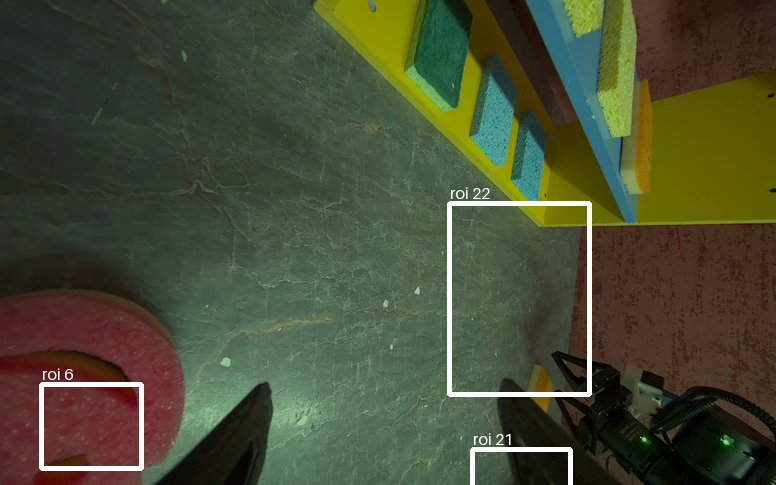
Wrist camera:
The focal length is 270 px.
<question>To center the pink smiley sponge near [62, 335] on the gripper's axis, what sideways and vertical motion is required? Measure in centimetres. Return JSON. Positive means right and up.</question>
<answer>{"right_cm": -13.1, "up_cm": 0.5}</answer>
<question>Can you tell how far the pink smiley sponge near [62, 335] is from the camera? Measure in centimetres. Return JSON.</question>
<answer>{"result_cm": 11.2}</answer>
